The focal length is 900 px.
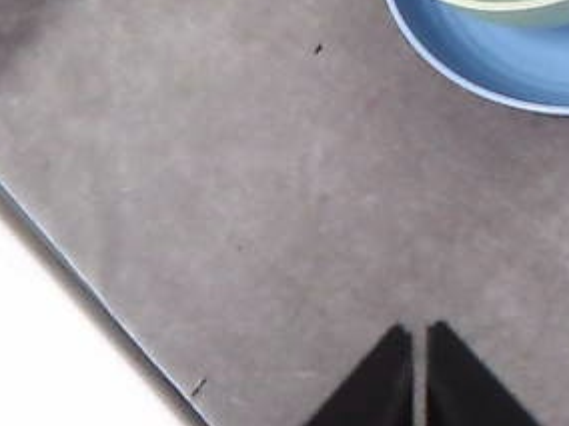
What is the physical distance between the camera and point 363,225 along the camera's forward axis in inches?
14.98

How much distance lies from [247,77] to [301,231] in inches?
3.45

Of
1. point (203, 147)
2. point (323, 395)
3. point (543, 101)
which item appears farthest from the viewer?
point (203, 147)

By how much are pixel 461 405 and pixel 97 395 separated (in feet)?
1.130

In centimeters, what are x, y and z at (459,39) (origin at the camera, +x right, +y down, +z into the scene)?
(7.4, -7.4, 37.3)

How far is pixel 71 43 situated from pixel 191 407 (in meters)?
0.215

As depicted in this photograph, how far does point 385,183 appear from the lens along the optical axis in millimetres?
381

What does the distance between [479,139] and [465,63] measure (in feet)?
0.106

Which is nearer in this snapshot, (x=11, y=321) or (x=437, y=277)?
(x=437, y=277)

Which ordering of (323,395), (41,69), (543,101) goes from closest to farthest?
(543,101), (323,395), (41,69)

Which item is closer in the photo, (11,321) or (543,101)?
(543,101)

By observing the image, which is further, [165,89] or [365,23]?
[165,89]

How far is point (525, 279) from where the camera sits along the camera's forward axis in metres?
0.338

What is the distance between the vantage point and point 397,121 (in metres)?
0.388

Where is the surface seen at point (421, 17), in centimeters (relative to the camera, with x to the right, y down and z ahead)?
(5.8, -8.3, 37.5)

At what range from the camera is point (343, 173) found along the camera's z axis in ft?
1.290

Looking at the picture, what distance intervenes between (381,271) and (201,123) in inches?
4.97

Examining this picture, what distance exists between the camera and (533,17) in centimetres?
31.9

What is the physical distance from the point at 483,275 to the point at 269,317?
0.313ft

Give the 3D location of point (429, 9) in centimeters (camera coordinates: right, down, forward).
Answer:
(6.2, -8.8, 37.9)

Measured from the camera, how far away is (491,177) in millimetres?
357

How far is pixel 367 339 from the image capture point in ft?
1.194

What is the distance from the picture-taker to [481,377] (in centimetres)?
10.4
